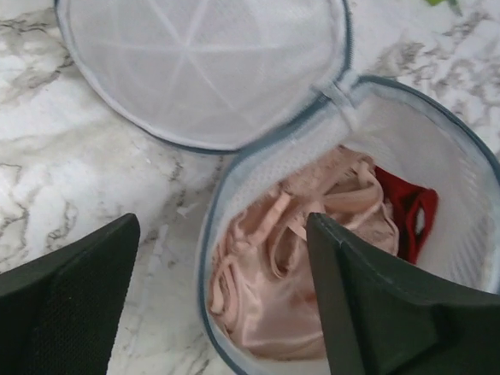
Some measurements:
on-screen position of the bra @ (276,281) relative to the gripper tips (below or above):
below
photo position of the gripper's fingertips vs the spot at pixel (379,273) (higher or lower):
higher
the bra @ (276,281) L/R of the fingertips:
right
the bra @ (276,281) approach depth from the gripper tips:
15mm
